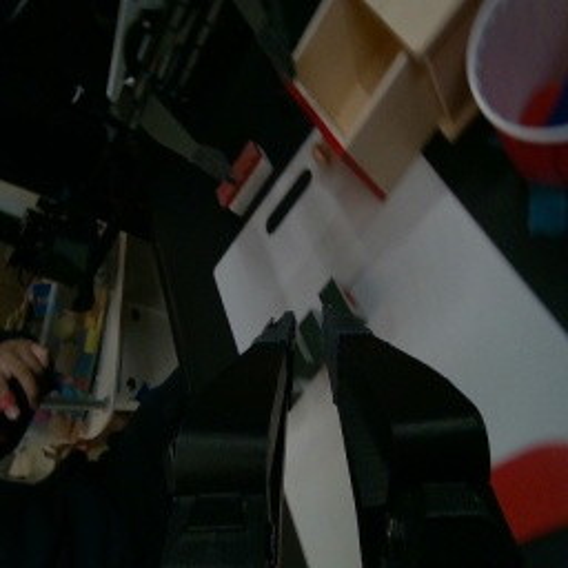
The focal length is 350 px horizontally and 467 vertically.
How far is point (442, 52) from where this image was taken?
0.265m

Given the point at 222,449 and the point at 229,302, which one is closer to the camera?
the point at 222,449

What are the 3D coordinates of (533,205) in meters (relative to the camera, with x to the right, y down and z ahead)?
(0.194, -0.047, 0.269)

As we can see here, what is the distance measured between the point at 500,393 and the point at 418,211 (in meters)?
0.136

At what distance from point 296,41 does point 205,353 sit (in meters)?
0.336

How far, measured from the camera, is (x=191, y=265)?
519mm

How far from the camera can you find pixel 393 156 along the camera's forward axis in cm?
32.1

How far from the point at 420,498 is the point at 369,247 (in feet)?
0.964

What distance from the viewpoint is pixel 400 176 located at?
1.114 ft

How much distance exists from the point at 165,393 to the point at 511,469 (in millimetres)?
461

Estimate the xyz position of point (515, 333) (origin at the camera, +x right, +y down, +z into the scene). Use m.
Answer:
(0.179, 0.029, 0.268)

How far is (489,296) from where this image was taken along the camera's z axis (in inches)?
11.13

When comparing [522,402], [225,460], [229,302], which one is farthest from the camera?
[229,302]

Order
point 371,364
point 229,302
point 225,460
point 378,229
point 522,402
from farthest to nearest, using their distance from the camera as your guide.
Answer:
point 229,302
point 378,229
point 522,402
point 371,364
point 225,460

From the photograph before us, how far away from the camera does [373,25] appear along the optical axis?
0.356 m

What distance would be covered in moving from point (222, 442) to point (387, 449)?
0.035 metres

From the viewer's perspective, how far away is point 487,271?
0.937 ft

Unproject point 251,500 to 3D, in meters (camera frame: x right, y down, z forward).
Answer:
(-0.007, 0.033, 0.070)

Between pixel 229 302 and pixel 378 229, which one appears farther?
pixel 229 302

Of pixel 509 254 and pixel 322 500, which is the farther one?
pixel 322 500

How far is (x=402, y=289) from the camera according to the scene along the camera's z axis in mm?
326

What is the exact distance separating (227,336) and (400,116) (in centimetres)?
28.6

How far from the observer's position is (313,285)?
1.264ft
